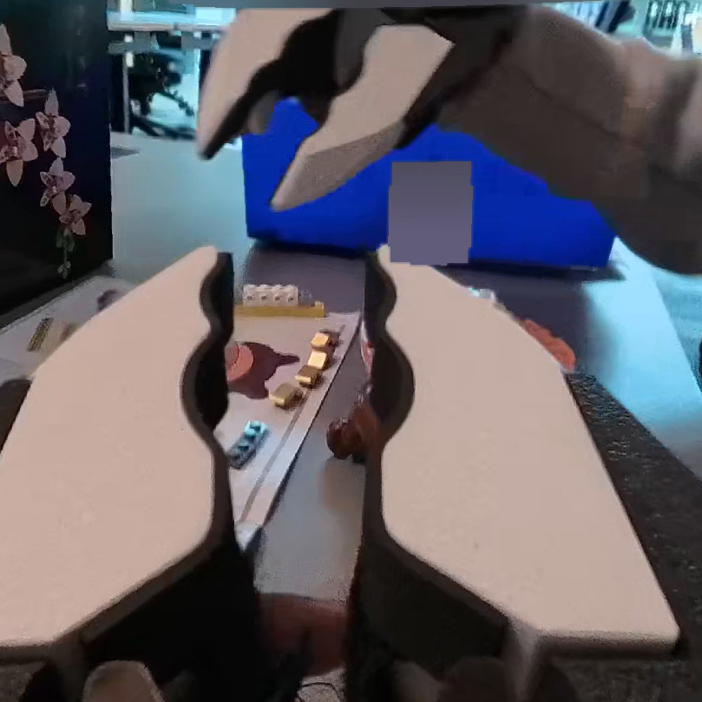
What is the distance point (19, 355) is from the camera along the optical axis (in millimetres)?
334

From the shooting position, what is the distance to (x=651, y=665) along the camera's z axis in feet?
0.214

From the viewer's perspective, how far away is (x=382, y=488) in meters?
0.079

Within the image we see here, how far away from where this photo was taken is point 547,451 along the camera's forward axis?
8.5 centimetres

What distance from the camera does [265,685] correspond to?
18.7 cm

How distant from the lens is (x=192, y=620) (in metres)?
0.073

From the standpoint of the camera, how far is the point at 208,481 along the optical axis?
7.9 cm

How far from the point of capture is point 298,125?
1.547 feet
